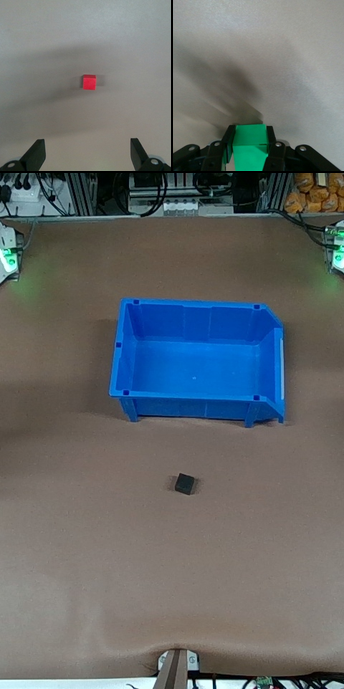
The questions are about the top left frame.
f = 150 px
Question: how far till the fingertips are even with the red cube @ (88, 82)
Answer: 9.7 in.

